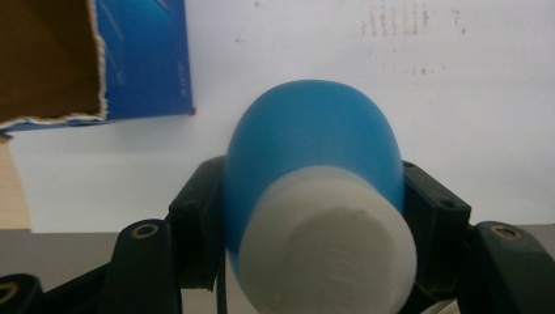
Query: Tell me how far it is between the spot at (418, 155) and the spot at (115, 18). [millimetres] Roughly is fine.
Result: About 342 millimetres.
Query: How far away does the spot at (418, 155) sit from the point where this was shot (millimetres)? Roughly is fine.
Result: About 357 millimetres.
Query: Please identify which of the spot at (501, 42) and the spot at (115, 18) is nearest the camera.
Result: The spot at (115, 18).
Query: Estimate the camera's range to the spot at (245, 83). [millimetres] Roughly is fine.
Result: About 339 millimetres.
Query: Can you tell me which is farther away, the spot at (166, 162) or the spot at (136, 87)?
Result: The spot at (166, 162).
